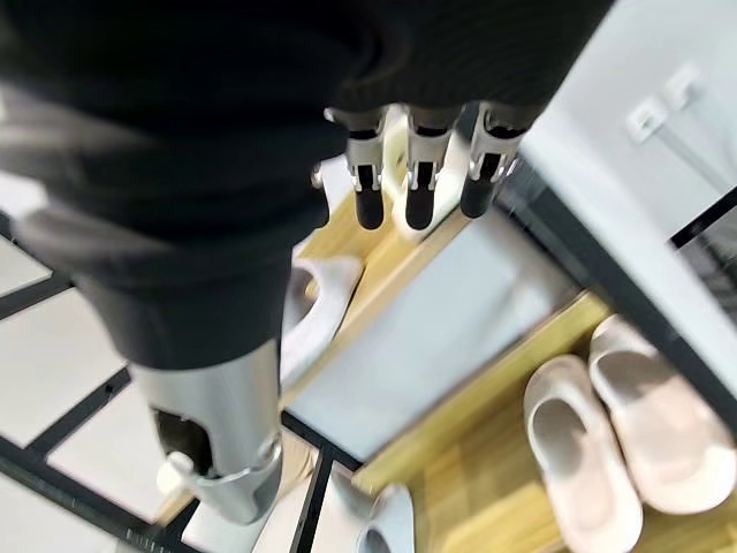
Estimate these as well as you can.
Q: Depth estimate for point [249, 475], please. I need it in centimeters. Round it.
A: Point [249, 475] sits about 7 cm away.
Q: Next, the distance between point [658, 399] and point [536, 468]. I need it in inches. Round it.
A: Estimated: 7 in.
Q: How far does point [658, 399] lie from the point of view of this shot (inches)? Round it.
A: About 15 in.
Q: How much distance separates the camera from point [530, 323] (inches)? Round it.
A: Depth: 21 in.
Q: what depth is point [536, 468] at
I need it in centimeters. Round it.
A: It's roughly 47 cm from the lens.
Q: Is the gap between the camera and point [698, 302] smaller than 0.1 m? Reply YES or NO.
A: NO.
